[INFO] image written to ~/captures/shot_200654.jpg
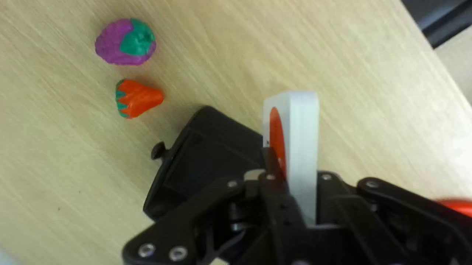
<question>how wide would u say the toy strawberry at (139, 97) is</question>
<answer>1.8 inches</answer>
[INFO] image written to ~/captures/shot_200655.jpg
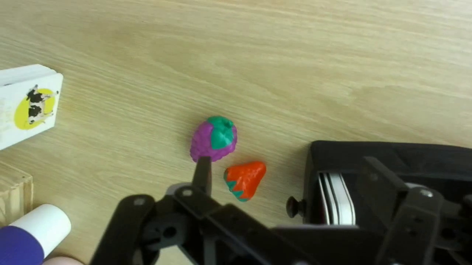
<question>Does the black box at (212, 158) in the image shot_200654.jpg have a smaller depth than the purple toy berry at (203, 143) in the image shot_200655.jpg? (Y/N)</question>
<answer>N</answer>
